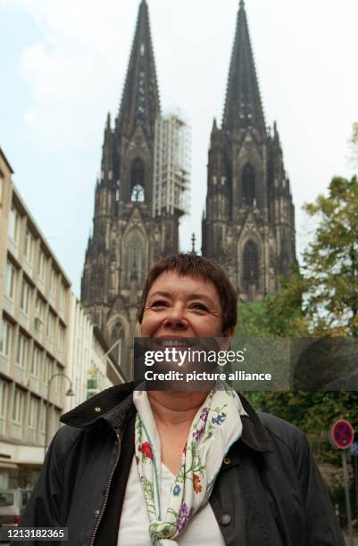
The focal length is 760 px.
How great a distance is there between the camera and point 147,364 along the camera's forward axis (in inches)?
85.0

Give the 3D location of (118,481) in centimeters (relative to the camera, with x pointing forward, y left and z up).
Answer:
(204, 16, -56)

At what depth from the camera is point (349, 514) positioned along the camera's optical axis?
8.70 m

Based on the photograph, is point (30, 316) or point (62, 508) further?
point (30, 316)

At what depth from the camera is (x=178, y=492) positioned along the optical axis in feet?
6.37

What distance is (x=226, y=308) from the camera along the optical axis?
2.30 m

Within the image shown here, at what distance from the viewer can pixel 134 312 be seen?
70.9 m

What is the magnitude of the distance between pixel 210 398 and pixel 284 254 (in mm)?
70470

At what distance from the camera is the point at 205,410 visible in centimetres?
216

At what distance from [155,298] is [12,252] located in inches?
974

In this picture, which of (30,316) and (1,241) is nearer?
(1,241)

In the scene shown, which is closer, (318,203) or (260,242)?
(318,203)

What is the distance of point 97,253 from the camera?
2837 inches

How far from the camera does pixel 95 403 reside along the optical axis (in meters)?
2.21

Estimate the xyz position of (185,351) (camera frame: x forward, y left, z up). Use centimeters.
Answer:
(210, -2, -22)

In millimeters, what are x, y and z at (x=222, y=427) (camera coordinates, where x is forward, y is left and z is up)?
(2098, -121, -430)

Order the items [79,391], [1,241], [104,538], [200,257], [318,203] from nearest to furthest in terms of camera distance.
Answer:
[104,538], [200,257], [318,203], [1,241], [79,391]

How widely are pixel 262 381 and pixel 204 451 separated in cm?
27

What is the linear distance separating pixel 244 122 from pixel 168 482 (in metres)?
79.3

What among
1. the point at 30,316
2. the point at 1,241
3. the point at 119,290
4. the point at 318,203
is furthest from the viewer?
the point at 119,290

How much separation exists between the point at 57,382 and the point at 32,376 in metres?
5.42

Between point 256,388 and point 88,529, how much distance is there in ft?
1.95

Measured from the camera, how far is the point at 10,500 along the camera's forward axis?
540 inches
